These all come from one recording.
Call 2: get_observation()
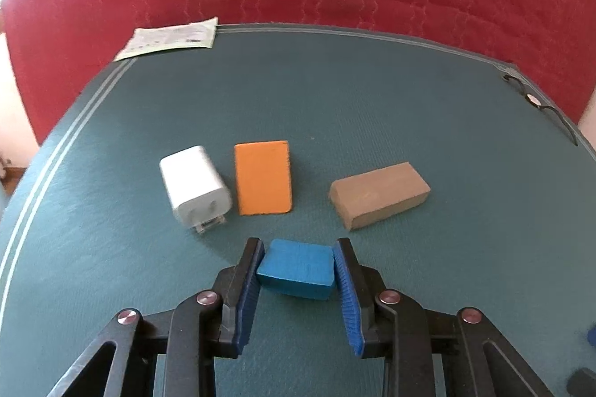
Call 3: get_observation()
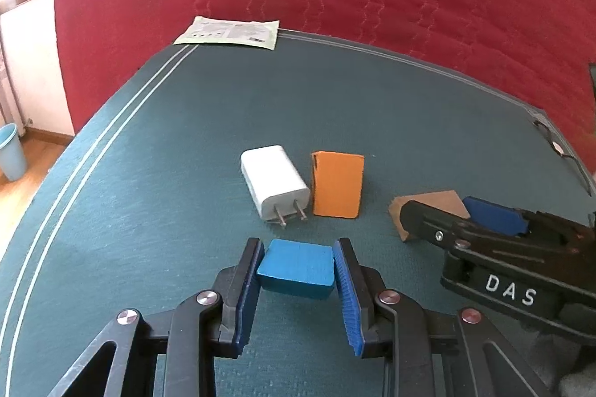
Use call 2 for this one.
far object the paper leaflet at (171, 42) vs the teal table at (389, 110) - The paper leaflet
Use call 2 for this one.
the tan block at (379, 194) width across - 3cm
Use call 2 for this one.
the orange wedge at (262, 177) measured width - 3cm
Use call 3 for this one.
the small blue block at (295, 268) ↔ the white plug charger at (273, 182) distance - 7cm
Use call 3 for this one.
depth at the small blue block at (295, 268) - 10cm
